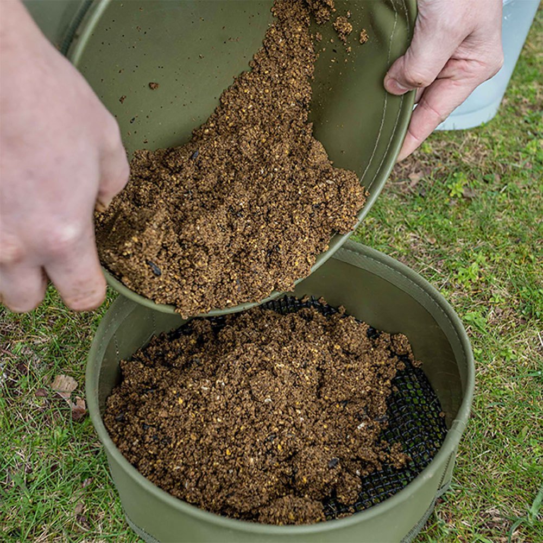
- Does the bucket rim at pixel (x=319, y=526) surpass 21 centimeters in width? Write 1 for yes and 0 for no.
- 1
- Give me the range from the camera to the bucket rim at pixel (x=319, y=526). Round it.
- 69 centimeters
